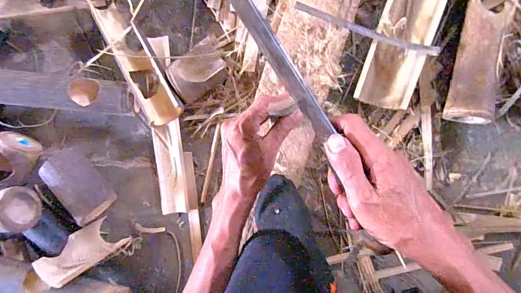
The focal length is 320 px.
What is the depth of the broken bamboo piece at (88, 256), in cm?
59.9
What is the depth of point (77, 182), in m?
0.609
